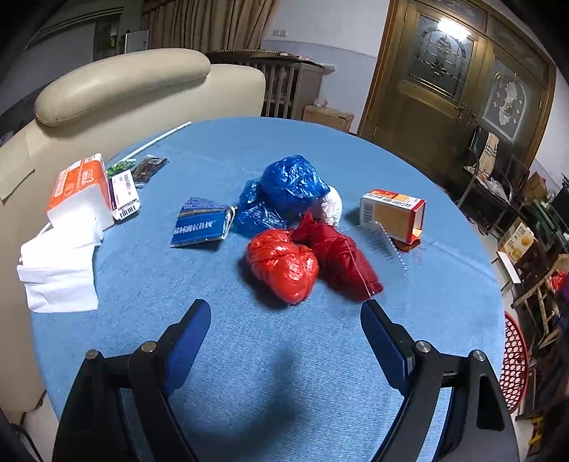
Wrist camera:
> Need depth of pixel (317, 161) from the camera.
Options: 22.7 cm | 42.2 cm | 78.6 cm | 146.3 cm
42.2 cm
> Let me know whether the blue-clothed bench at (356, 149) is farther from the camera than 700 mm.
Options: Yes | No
No
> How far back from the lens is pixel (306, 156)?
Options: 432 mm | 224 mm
432 mm
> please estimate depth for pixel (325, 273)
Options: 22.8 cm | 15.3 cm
22.8 cm
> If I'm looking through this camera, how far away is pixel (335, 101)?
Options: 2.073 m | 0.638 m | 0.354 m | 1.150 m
2.073 m
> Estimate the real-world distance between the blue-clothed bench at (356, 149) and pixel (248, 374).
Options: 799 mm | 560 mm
560 mm
